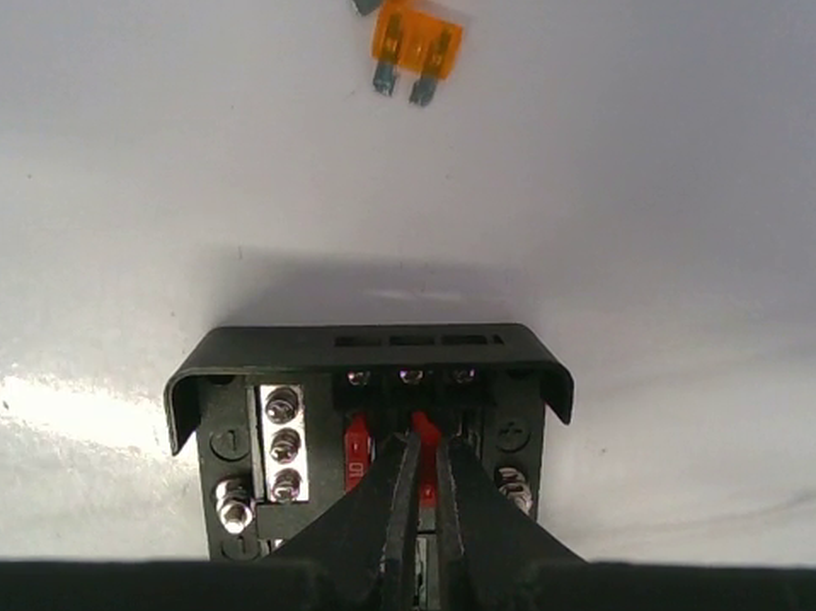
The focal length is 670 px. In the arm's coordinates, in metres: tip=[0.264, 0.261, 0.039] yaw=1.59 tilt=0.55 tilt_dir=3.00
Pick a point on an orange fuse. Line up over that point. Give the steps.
Orange fuse: pixel (418, 41)
Spot straight below the gripper: (407, 395)
Error right in the image: about 0.004 m
Error up in the image: about 0.086 m
Image right, in the arm's axes = (cos(yaw), sin(yaw)) = (cos(1.59), sin(1.59)) = (-0.019, 1.000)
Image up, in the arm's axes = (-sin(yaw), cos(yaw)) = (-1.000, -0.019)
Move = error right * image right + error up * image up = 0.004 * (-0.019, 1.000) + 0.086 * (-1.000, -0.019) = (-0.086, 0.002) m
New position = tip + move = (0.264, 0.261) + (-0.086, 0.002) = (0.178, 0.263) m
Length of the move = sqrt((-0.086)^2 + 0.002^2) = 0.086 m
Lined up before the move (within 0.02 m)? 0.086 >= 0.02, so no
